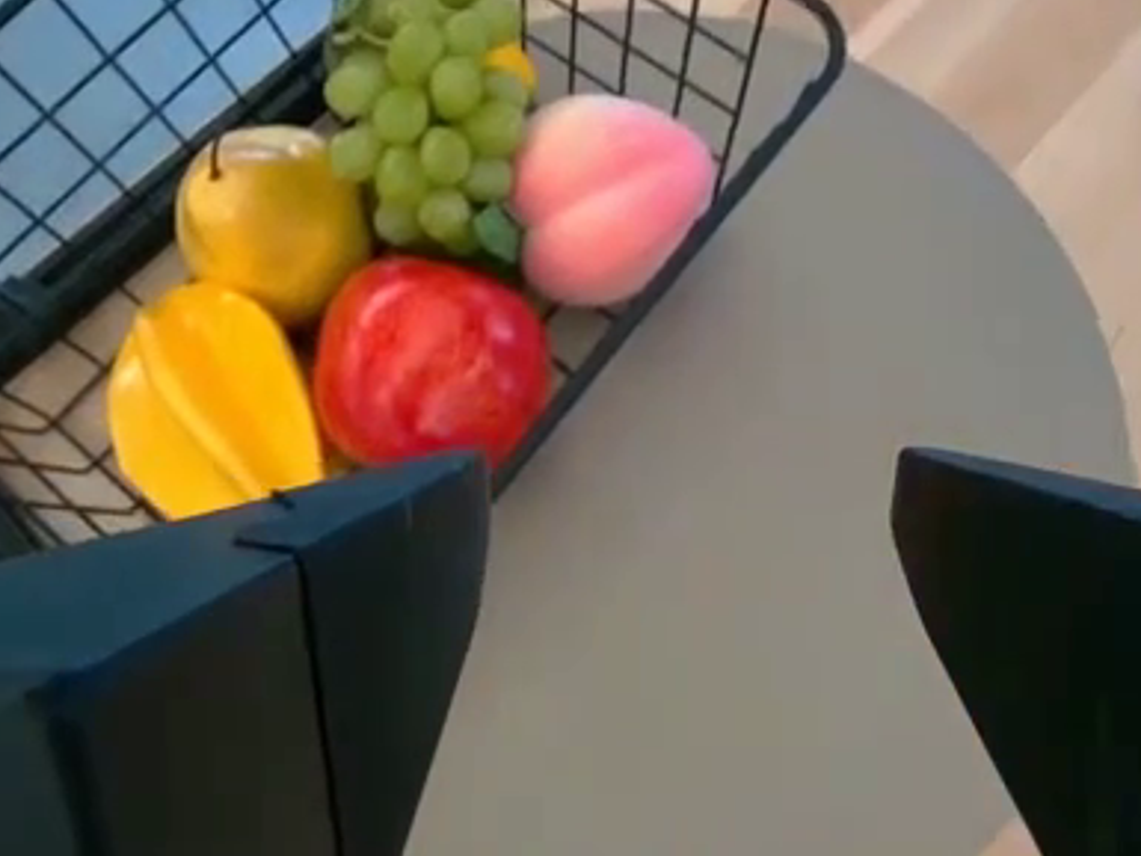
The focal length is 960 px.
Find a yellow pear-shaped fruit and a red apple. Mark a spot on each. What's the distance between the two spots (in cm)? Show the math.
Yellow pear-shaped fruit: pixel (208, 389), depth ≈ 31.6 cm
Red apple: pixel (431, 342), depth ≈ 31.4 cm
Difference in the image plane ≈ 7.6 cm
Depth difference = 31.6 - 31.4 = 0.2 cm
Total distance = √(difference in the image plane² + depth difference²) = √(7.6² + 0.2²) = 7.6 cm
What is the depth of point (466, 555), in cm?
10.0
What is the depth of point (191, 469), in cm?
31.3
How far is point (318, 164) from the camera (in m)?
0.345
